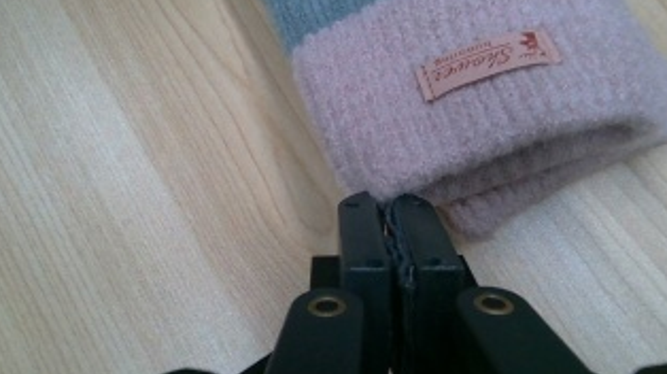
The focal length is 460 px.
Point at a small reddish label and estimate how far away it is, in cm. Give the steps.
Position in the image: (521, 49)
Edges: (418, 82), (551, 42)
Size in pixels = √((551 - 418)² + (82 - 42)²) = 139 px
Actual size ≈ 3.1 cm
Depth = focal length · actual size / size in pixels = 460 · 3.1 / 139 = 10.3 cm
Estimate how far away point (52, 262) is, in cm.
13.5
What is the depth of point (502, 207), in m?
0.127
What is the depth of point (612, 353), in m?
0.128
